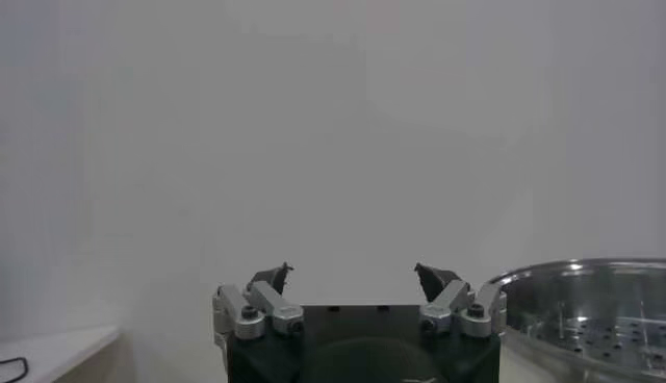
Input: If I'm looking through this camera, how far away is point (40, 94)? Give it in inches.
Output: 24
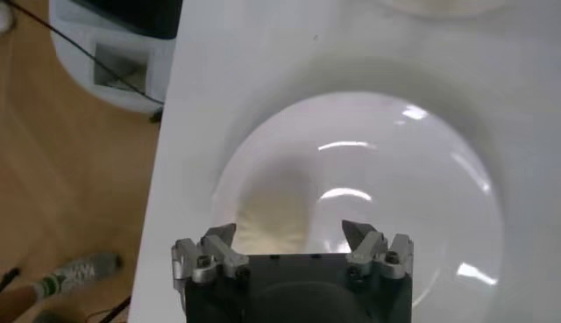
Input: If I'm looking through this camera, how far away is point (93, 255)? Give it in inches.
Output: 45
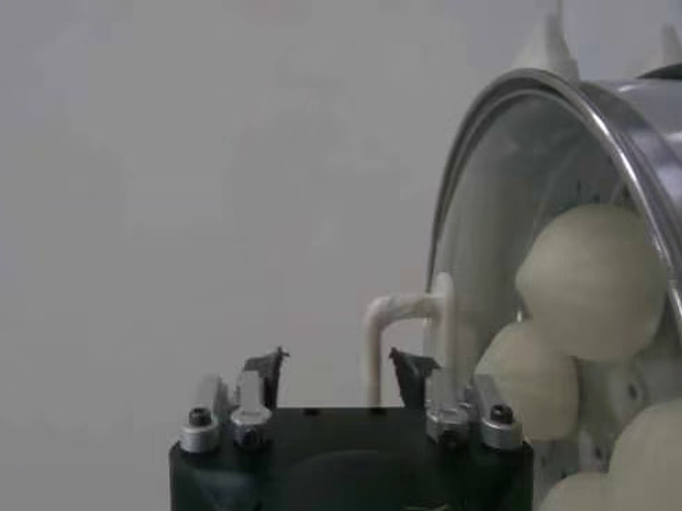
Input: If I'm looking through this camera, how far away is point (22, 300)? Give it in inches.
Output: 21
